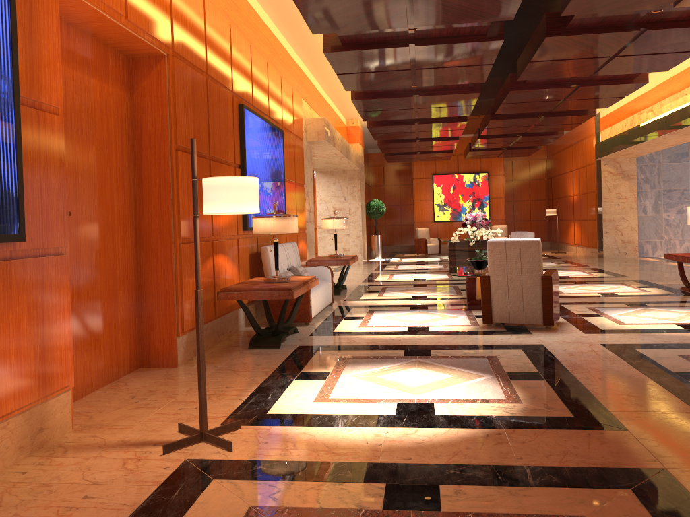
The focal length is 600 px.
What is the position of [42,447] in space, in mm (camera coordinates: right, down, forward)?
(-1652, 1164, 3263)

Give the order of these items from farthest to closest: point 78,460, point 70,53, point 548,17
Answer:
point 548,17, point 70,53, point 78,460

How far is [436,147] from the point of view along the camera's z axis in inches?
668

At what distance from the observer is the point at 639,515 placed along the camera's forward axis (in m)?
2.32

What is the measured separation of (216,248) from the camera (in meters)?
5.97

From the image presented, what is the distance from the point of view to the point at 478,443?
10.2 feet

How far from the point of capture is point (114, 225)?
15.5ft

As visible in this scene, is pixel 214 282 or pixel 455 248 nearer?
pixel 214 282

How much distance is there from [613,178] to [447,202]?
634 centimetres

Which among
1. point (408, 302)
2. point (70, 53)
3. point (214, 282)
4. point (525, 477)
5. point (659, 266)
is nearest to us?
point (525, 477)

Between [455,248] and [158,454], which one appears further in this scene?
[455,248]

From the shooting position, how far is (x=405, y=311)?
7.83 meters

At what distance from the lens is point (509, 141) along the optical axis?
1628 centimetres

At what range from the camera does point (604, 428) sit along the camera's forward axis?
10.7ft

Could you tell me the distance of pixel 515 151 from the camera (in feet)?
61.6

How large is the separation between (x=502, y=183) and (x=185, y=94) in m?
17.5

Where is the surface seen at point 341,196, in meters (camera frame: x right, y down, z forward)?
(-0.11, -1.11, 17.26)

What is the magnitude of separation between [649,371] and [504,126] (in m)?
9.96

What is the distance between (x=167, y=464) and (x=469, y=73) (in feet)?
23.3

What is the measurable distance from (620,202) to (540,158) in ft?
23.7

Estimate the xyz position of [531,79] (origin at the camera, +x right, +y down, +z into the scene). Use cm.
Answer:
(284, -236, 910)

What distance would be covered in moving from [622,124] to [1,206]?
47.8 ft
